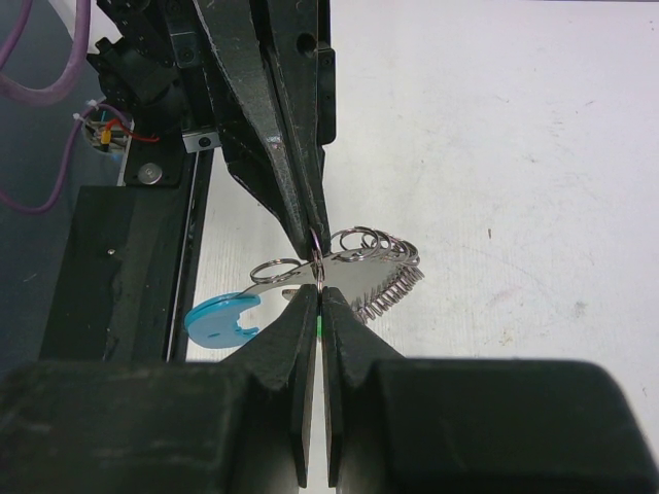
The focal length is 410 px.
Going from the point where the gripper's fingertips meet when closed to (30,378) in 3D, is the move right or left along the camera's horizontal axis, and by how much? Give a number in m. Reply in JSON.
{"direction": "left", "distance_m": 0.021}

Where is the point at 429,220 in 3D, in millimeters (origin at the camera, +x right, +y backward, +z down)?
(125, -496, -30)

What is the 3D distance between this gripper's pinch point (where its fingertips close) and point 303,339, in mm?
54

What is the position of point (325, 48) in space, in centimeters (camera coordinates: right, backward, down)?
(-0.1, -18.2, -8.9)

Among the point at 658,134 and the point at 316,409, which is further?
the point at 658,134

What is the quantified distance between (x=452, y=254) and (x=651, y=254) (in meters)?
0.24

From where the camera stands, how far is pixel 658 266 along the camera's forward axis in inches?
18.94

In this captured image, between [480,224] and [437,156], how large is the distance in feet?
0.35

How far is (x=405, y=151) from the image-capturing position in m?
0.53

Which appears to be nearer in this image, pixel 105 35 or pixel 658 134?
pixel 105 35

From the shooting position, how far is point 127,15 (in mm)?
274

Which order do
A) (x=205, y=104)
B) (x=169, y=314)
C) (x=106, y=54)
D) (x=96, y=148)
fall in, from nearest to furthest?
(x=205, y=104) → (x=106, y=54) → (x=169, y=314) → (x=96, y=148)

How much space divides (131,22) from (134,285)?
285mm

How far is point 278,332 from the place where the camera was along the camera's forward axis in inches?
3.83

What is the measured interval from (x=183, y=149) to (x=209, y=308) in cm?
38.2

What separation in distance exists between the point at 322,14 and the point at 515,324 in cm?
40.1

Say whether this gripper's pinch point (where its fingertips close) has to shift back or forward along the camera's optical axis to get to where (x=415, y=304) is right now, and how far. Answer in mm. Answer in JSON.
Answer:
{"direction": "forward", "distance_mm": 311}

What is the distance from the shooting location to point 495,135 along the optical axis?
54.1 centimetres

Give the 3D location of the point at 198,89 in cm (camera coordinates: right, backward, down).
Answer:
(-6.1, -19.0, -7.4)

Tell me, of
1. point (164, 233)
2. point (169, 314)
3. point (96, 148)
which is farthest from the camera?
point (96, 148)

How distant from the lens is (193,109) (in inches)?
7.76

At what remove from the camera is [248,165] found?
0.20 m

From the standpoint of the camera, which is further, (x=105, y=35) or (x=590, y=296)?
(x=590, y=296)

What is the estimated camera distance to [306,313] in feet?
0.38

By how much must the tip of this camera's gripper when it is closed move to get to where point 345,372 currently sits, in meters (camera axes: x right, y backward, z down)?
(0.006, 0.077, 0.004)

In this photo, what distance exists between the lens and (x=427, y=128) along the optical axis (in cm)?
54.3

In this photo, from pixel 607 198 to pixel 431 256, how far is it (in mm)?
247
